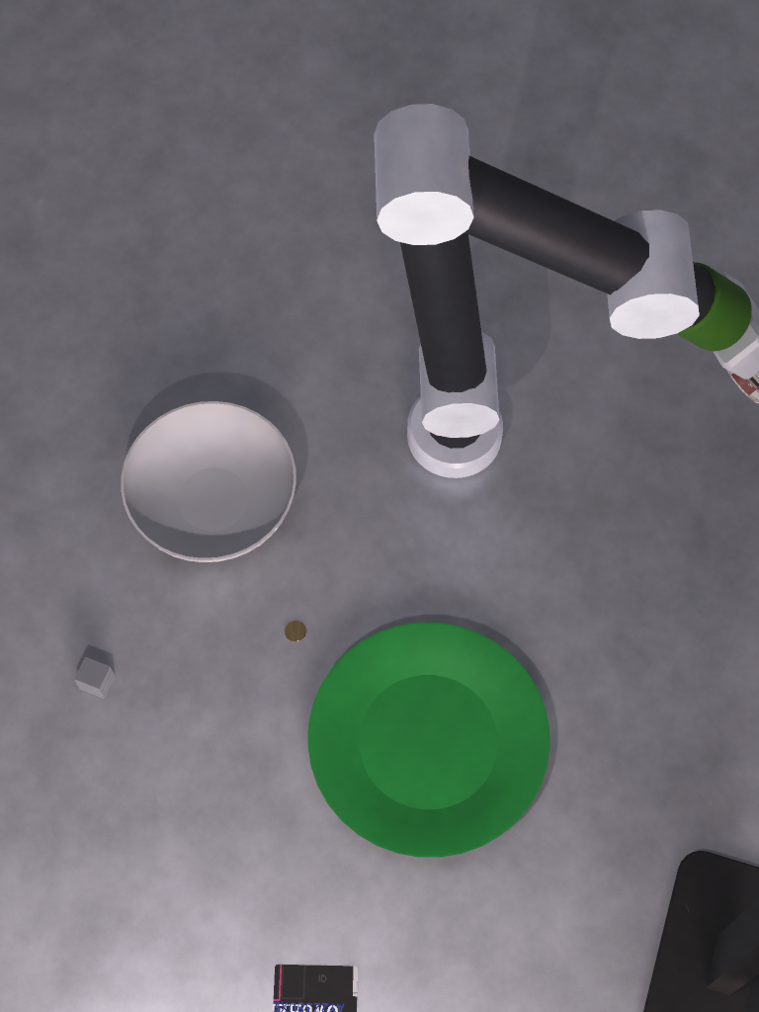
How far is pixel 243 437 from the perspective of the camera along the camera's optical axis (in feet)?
6.400

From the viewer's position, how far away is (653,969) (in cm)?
172.5

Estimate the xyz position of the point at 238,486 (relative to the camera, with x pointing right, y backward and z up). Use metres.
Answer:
(-0.164, -1.947, 0.022)

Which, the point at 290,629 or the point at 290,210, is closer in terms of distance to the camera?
the point at 290,629

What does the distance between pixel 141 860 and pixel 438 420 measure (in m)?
0.570

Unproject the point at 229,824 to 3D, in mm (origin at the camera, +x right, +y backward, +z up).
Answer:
(-161, -1791, -342)

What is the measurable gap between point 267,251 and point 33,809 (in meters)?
0.741

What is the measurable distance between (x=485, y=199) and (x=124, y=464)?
609 mm

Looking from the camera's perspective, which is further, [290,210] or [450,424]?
[290,210]

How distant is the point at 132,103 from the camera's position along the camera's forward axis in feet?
7.128

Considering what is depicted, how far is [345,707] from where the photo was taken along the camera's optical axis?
183.2cm

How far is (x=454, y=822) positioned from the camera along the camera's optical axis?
5.842 ft

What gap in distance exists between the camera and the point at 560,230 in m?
1.520

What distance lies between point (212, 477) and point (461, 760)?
0.441 m

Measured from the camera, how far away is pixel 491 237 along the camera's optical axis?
1.512 meters

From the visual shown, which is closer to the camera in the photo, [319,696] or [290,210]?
[319,696]

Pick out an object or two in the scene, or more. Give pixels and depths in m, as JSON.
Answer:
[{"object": "coin", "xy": [295, 631], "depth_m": 1.877}, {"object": "plate", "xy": [428, 739], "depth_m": 1.824}]

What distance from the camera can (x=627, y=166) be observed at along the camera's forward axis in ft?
6.987
